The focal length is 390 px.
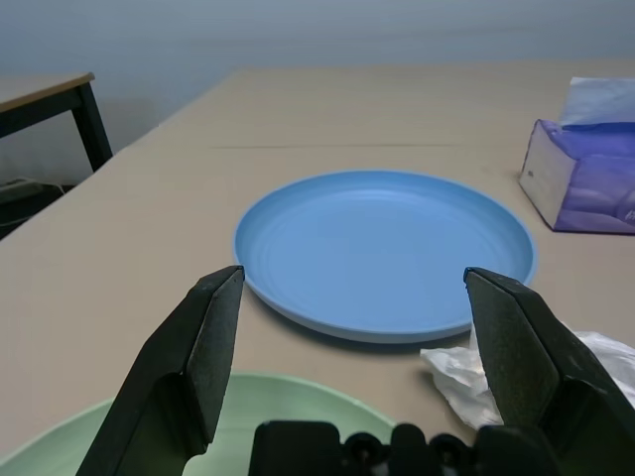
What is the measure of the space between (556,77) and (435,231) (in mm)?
692

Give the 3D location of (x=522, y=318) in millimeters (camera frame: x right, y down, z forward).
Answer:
(46, 18, 87)

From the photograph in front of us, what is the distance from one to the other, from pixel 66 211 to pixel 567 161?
0.43 m

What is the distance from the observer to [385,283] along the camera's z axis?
24.5 cm

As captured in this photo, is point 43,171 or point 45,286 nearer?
point 45,286

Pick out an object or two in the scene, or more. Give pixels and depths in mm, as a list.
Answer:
- blue plate (382,248): 278 mm

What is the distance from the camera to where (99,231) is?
33.7 cm

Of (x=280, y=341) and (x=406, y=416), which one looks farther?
(x=280, y=341)

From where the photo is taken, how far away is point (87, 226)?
0.35 metres

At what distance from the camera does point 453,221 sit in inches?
11.51

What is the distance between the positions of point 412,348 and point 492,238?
0.11 metres

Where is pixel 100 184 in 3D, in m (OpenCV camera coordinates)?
(-0.242, -0.062, 0.433)

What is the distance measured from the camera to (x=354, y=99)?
2.271 feet

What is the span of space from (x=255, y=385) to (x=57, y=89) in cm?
101.6

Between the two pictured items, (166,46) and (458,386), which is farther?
(166,46)

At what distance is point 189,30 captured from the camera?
115.7 cm

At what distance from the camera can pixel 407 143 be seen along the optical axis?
48.1 centimetres

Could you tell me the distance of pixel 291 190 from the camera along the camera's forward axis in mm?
325
